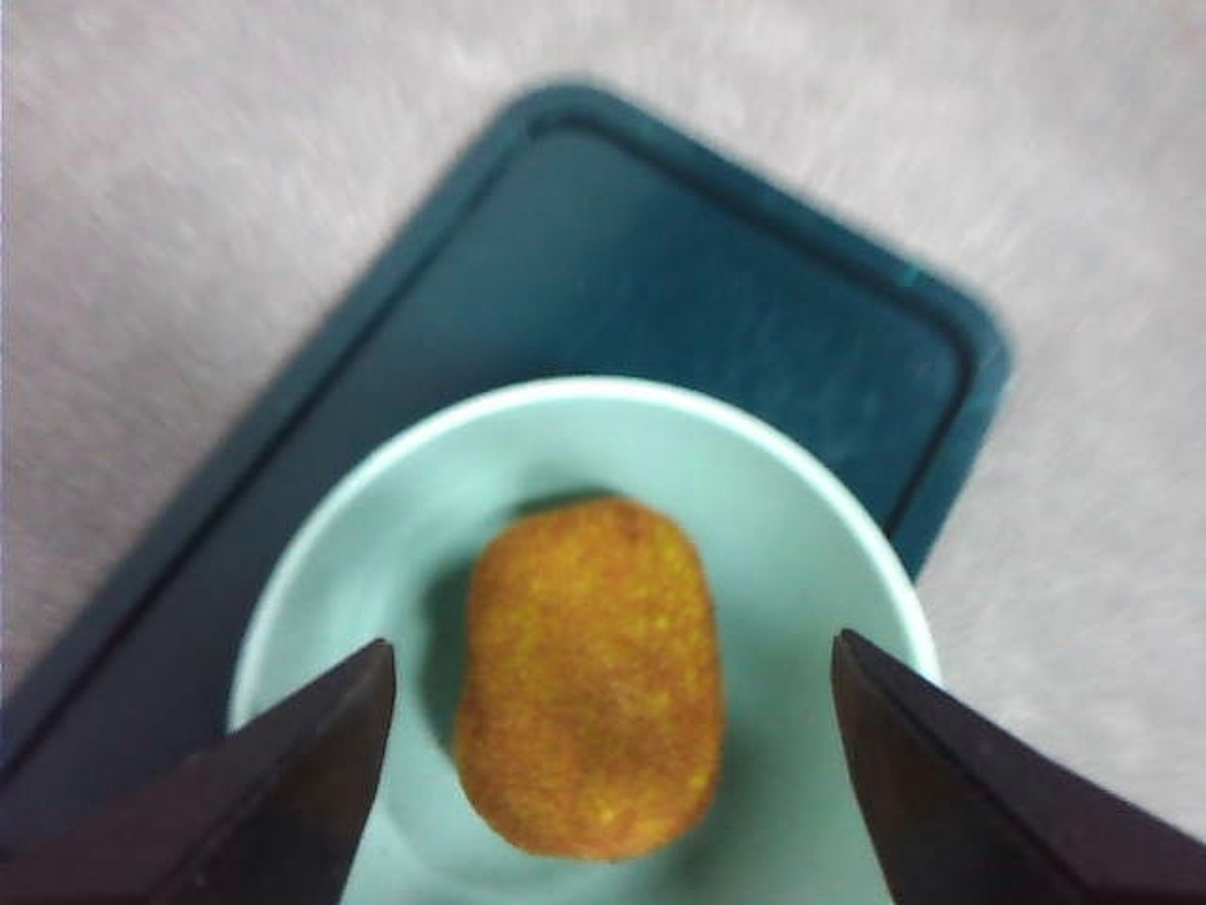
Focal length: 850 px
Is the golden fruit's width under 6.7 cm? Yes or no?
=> Yes
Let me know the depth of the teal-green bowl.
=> Approx. 17.0 cm
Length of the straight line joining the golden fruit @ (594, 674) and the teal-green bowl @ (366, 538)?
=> Approx. 5.2 cm
